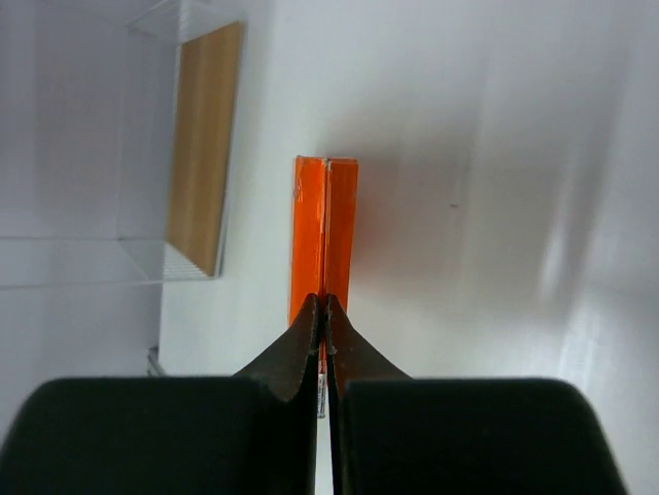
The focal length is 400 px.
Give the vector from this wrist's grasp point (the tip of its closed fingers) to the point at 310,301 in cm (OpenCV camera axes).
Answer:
(-0.4, -0.3, -1.5)

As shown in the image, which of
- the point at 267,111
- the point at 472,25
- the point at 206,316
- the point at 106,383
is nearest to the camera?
the point at 106,383

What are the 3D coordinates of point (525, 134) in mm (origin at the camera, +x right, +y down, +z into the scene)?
(101, -58, 205)

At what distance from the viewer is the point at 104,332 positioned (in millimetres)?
689

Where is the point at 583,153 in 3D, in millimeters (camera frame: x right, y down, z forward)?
(118, -44, 184)

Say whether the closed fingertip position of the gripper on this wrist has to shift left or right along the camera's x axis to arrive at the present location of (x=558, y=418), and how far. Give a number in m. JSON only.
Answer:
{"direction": "right", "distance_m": 0.020}

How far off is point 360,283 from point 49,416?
0.273 metres

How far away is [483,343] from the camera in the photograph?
223 mm

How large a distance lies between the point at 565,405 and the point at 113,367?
0.816 meters

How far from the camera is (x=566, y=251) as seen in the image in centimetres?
19.0

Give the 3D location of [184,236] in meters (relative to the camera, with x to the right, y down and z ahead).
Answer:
(-0.197, -0.016, 0.554)

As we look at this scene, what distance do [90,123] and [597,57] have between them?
612 mm

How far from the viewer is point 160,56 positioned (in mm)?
586

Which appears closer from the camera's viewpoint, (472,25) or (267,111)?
(472,25)

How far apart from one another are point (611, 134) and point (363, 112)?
16.5cm

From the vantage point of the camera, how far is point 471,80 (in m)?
0.229

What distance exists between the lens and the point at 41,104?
535mm

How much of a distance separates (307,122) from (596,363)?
10.89 inches

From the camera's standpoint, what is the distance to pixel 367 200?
296 mm

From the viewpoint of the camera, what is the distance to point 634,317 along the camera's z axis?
16.9 cm

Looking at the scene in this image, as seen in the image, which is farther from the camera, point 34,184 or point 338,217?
point 34,184

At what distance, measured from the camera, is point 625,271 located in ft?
0.563

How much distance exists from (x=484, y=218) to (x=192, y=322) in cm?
46.5

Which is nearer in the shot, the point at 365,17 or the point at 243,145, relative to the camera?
the point at 365,17

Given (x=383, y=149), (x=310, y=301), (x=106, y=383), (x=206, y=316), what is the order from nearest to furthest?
(x=106, y=383) < (x=310, y=301) < (x=383, y=149) < (x=206, y=316)

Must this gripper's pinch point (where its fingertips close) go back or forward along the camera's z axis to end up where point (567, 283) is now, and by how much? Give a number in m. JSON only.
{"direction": "forward", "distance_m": 0.040}

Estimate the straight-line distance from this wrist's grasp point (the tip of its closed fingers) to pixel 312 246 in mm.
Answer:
22
